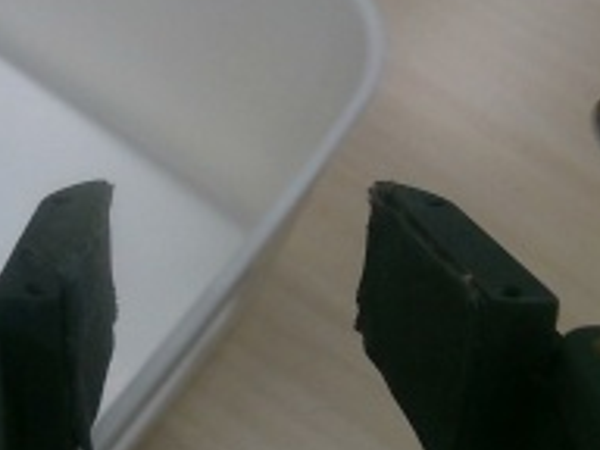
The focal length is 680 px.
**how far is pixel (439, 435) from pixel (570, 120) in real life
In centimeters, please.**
Approx. 23.2 cm.

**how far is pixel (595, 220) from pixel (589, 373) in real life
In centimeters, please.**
Approx. 20.9 cm.

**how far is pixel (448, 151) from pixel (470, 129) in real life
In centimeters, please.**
Approx. 1.6 cm.

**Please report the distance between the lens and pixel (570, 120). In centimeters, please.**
Approx. 28.8 cm.

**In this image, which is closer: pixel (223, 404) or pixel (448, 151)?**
Pixel (223, 404).

